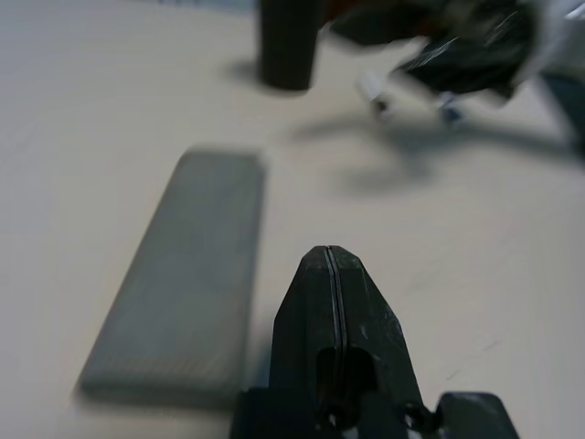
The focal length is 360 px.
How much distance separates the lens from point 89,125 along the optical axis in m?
0.294

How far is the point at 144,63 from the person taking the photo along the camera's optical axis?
1.365ft

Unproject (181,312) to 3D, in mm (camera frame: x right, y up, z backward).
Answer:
(-43, -36, -139)

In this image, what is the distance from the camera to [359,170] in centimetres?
26.8

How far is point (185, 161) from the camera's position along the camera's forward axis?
21.7 cm

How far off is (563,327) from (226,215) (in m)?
0.173

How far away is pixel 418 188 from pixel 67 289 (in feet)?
0.728

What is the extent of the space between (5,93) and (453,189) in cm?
40.1

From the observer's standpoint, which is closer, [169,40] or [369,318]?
[369,318]

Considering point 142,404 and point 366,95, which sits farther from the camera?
point 366,95

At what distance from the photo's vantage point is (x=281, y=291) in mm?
178

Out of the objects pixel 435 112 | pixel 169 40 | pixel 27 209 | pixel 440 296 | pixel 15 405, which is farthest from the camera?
pixel 169 40

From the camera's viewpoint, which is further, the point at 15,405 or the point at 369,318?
the point at 15,405

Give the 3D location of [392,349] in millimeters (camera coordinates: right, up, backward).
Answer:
(23, -30, -81)

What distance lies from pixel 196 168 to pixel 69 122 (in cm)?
16.3

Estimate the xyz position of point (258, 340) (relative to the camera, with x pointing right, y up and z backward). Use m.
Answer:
(-0.015, -0.053, -0.157)

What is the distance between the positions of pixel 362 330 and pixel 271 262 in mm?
111

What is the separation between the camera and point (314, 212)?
22.7 cm

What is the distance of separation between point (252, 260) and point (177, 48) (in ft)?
1.329

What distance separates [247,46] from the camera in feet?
1.620

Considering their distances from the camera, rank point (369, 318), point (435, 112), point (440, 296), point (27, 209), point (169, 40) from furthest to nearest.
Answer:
point (169, 40) → point (435, 112) → point (27, 209) → point (440, 296) → point (369, 318)

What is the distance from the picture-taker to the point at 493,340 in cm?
16.3

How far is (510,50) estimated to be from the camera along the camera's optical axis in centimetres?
22.9
